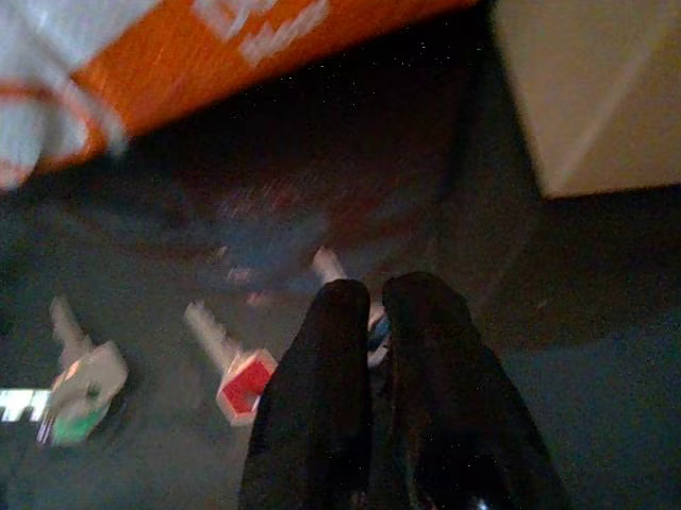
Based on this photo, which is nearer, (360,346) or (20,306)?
(360,346)

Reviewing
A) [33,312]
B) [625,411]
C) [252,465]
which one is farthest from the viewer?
[33,312]

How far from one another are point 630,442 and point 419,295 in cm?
11.2

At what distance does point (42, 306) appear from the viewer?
0.618 feet

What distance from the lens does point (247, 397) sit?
15.8 centimetres

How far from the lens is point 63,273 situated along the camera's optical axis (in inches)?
7.66

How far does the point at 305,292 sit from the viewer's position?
174mm

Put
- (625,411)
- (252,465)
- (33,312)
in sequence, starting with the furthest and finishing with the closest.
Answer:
(33,312), (625,411), (252,465)

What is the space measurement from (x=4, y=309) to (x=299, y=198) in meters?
0.140

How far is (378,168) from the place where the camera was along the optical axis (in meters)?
0.195

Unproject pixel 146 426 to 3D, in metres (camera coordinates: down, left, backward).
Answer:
(0.066, 0.072, -0.160)

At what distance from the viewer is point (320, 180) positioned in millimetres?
197

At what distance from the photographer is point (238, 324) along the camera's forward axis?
0.172 m

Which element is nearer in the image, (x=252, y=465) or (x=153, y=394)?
(x=252, y=465)

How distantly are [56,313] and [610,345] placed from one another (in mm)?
221

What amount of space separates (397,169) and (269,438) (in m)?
0.152

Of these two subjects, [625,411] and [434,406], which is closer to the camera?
[434,406]

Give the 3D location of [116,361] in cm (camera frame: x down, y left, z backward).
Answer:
(4.5, 8.9, -17.1)

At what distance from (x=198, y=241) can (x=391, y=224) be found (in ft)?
0.281

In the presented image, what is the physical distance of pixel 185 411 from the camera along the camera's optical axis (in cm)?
16.0

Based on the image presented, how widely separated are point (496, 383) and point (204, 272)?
0.479 feet

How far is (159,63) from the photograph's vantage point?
0.540 ft

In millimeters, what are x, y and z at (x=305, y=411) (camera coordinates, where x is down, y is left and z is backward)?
(23, 5, -61)
